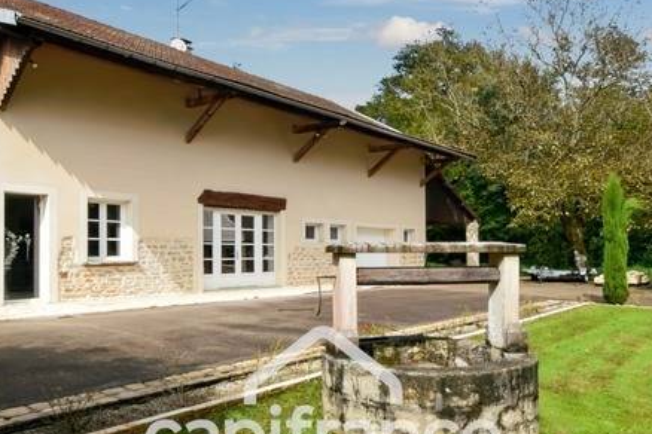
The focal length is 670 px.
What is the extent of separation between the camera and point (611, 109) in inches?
1090

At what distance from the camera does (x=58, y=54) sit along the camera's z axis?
12403mm

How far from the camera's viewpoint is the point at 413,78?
1593 inches

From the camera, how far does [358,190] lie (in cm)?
2099

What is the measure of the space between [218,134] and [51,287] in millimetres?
5452

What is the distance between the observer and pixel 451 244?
5.77 metres

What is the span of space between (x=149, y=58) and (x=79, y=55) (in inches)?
57.1

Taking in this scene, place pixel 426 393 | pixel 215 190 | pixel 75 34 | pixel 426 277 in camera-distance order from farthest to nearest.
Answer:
pixel 215 190
pixel 75 34
pixel 426 277
pixel 426 393

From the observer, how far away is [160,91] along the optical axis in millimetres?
14644

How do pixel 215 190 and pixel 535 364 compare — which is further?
pixel 215 190

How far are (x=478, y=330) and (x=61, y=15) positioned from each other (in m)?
12.4

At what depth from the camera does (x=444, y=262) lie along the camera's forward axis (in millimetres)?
29270

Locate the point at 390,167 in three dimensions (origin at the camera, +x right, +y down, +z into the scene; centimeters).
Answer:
(218, -172, 2259)

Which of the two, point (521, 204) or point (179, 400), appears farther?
point (521, 204)

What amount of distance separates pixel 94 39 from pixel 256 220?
689 cm

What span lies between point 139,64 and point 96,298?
4.60m

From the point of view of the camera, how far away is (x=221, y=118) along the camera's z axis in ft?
52.8

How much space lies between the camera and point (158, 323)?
10.2 metres

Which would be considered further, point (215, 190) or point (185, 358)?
point (215, 190)

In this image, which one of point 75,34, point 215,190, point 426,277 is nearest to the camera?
point 426,277

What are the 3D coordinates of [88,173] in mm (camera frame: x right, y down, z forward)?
(-4680, -885, 13162)

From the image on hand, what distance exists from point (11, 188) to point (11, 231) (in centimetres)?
112

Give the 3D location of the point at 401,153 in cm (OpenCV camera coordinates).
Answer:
(258, -221, 2294)
